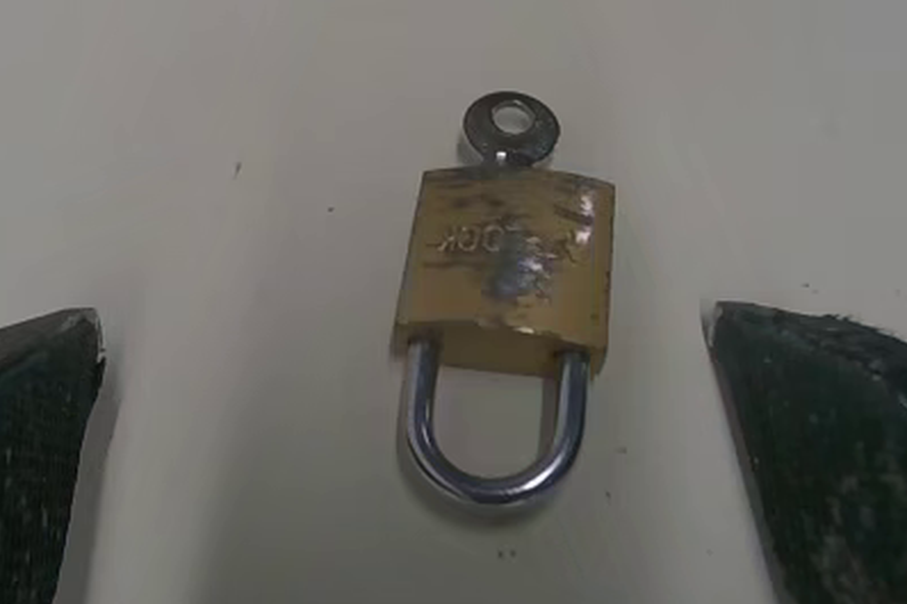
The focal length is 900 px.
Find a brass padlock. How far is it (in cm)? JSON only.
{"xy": [509, 258], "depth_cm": 10.0}
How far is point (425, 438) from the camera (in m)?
0.10
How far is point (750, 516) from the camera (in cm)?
9.2
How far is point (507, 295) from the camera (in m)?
0.10
